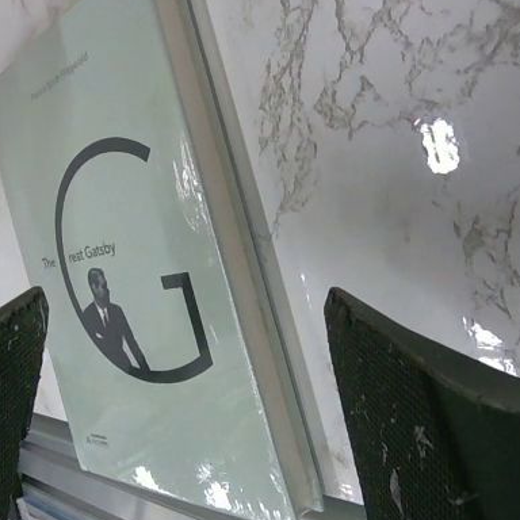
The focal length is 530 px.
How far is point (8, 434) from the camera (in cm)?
11.5
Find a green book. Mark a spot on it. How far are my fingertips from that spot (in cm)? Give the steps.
Where the fingertips would meet: at (184, 298), depth: about 14.9 cm
Green book: at (176, 400), depth: about 21.9 cm
Forward = object depth - fingertip depth = 21.9 - 14.9 = 7.0 cm
Right of the fingertips: about -0.4 cm
Down from the fingertips: about 5.2 cm
Straight-line distance = sqrt(forward^2 + right^2 + down^2) = sqrt(7.0^2 + (-0.4)^2 + 5.2^2) = 8.7 cm
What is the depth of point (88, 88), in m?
0.22
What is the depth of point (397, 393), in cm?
9.6
